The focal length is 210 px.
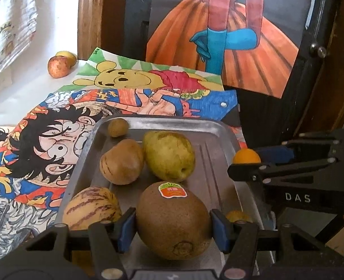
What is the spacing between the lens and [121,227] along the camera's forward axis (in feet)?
0.34

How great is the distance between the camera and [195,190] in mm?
225

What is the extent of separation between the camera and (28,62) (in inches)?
16.37

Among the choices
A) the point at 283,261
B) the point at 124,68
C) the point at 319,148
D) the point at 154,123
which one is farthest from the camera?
the point at 124,68

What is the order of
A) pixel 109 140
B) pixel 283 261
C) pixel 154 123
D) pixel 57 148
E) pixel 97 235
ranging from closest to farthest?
pixel 283 261
pixel 97 235
pixel 57 148
pixel 109 140
pixel 154 123

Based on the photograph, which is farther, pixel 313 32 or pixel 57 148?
pixel 313 32

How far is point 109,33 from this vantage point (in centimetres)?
58.6

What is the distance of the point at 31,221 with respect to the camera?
6.27 inches

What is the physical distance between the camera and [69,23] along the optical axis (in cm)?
49.5

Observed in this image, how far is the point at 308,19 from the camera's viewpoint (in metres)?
0.60

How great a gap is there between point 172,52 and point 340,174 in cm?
74.7

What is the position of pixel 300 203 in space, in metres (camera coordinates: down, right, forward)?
(0.041, 0.089, 0.120)

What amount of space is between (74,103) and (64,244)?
0.34 metres

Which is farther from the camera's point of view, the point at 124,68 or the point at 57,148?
the point at 124,68

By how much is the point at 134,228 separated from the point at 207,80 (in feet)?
1.58

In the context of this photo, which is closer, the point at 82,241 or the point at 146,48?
the point at 82,241

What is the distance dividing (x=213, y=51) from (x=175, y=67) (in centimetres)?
25.7

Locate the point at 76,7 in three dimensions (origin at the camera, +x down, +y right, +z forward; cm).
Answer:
(-38.7, -26.9, 46.8)

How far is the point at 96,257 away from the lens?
64 mm

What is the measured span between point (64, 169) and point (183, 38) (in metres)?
0.67

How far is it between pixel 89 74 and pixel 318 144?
19.91 inches

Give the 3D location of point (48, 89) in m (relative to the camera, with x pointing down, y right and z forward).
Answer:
(-0.124, -0.282, 0.411)

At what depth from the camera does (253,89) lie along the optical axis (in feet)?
2.67
